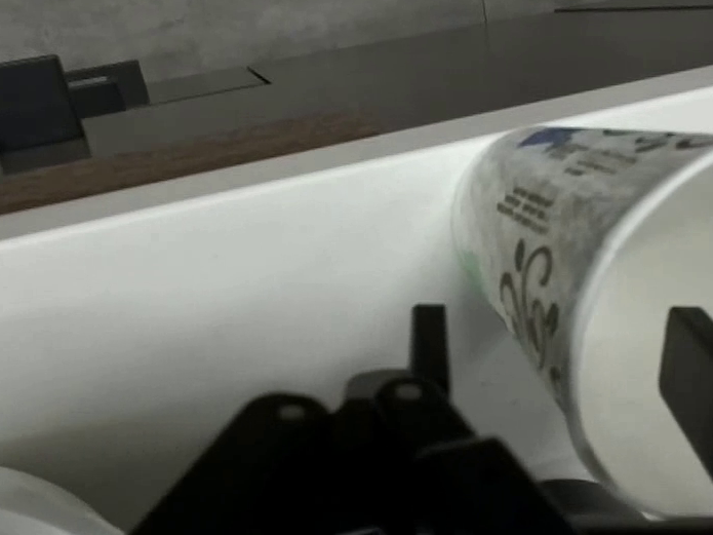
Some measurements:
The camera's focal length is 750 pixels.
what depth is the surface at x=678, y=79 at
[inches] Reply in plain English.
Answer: 10.8 in.
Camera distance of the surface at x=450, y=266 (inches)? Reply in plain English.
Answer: About 10.4 in from the camera.
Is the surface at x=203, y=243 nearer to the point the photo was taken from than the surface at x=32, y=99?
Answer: yep
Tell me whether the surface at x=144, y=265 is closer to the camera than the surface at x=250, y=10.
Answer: yep
